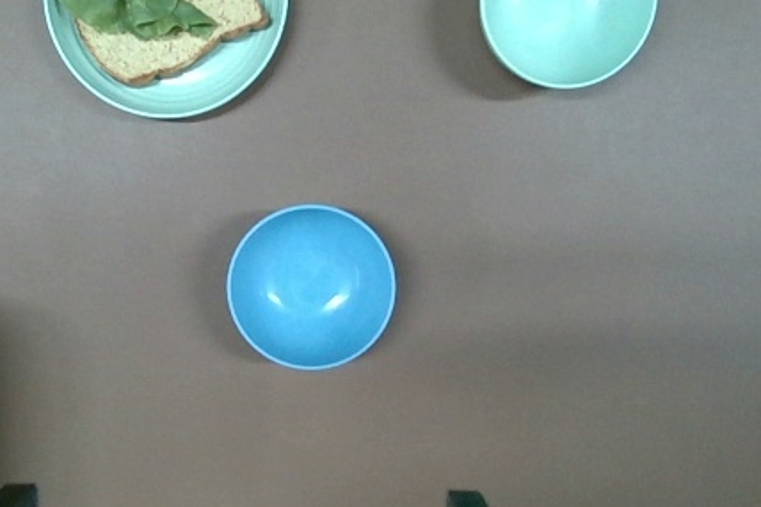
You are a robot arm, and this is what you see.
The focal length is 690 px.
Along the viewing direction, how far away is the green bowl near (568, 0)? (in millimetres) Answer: About 568 mm
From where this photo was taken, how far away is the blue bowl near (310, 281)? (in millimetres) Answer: About 596 mm
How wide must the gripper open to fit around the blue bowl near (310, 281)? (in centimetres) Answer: About 13.8 cm
